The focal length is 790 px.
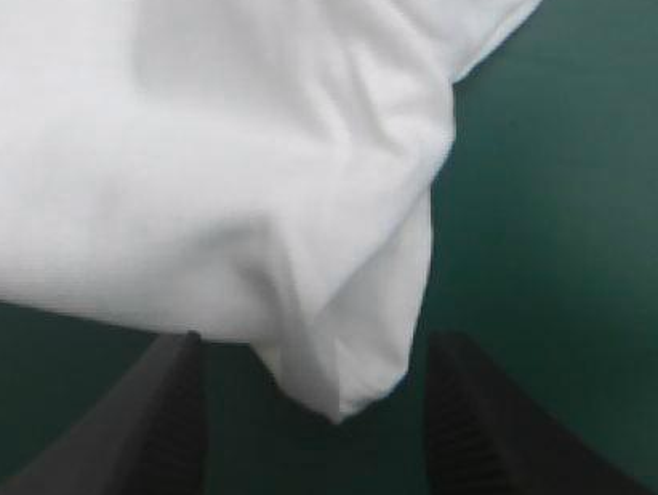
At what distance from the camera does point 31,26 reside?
0.507 ft

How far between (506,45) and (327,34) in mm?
33

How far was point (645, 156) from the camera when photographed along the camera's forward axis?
0.142 metres

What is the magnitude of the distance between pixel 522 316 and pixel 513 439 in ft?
0.204

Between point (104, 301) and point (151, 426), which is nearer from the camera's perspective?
point (151, 426)

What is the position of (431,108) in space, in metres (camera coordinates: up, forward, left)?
(0.025, 0.140, -0.018)

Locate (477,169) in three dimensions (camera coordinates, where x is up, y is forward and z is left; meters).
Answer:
(0.015, 0.147, -0.028)

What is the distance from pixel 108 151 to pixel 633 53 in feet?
0.324

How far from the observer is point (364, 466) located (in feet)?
0.519

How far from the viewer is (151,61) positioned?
15.1 cm

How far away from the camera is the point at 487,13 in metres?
0.141

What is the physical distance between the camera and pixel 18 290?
16.0 centimetres

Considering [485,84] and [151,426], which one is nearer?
[151,426]

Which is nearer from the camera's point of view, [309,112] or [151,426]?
[151,426]

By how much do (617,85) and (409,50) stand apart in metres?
0.037

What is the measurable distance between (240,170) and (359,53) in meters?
0.031

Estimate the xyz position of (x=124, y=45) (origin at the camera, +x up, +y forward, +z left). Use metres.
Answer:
(0.040, 0.152, 0.040)

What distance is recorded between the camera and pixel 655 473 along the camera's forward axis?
0.491 ft

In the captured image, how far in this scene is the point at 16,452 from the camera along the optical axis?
0.170 meters

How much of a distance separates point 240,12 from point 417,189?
0.046 m

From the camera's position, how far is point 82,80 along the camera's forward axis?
15.4 cm
